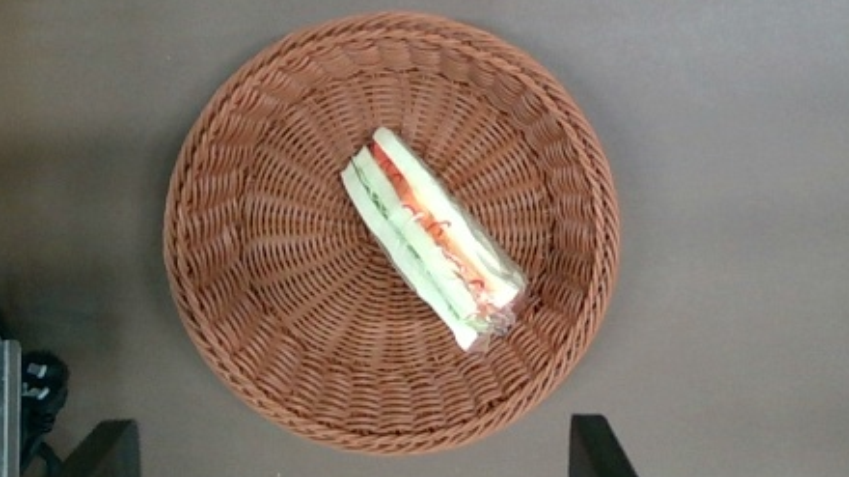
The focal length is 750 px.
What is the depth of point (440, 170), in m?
0.518
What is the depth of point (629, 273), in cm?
55.2
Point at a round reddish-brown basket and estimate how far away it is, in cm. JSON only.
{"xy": [294, 306], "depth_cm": 53.2}
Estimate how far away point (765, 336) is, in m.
0.564
